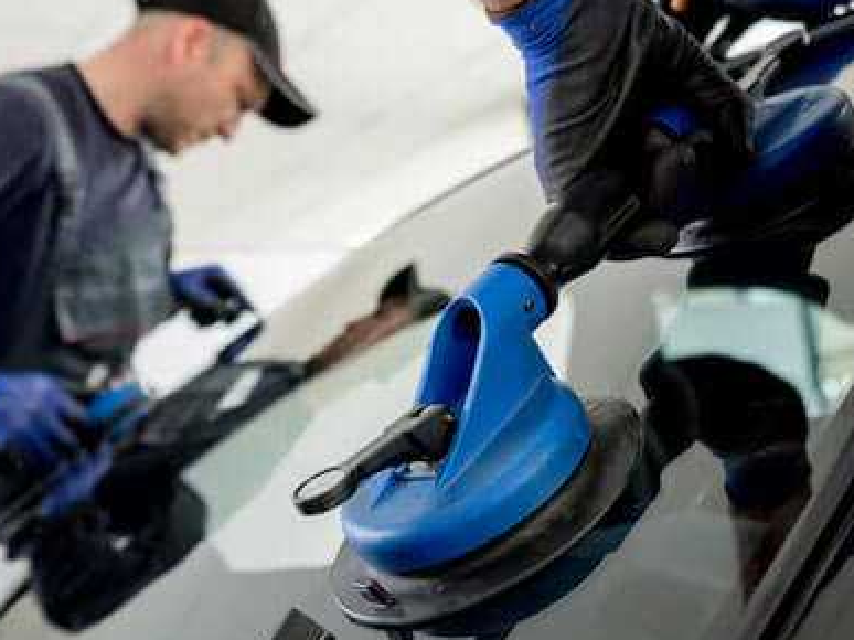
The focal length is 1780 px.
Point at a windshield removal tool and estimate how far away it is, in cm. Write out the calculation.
Position in the image: (475, 466)
Edge pixels: (374, 625), (554, 281)
Size in the image = √((554 − 374)² + (625 − 281)²) = 388 px
Physical size ≈ 16.0 cm
Distance = focal length × physical size ÷ size in the image = 1780 × 16.0 ÷ 388 = 73.4 cm
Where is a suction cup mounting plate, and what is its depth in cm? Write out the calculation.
Position in the image: (506, 550)
Edge pixels: (360, 623), (641, 446)
Size in the image = √((641 − 360)² + (623 − 446)²) = 332 px
Physical size ≈ 13.5 cm
Distance = focal length × physical size ÷ size in the image = 1780 × 13.5 ÷ 332 = 72.4 cm
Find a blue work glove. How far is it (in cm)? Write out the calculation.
Position in the image: (612, 78)
Edge pixels: (524, 3), (731, 164)
Size in the image = √((731 − 524)² + (164 − 3)²) = 262 px
Physical size ≈ 12.4 cm
Distance = focal length × physical size ÷ size in the image = 1780 × 12.4 ÷ 262 = 84.2 cm
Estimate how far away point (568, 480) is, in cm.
73.3
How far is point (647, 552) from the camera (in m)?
0.727
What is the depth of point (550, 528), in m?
0.724
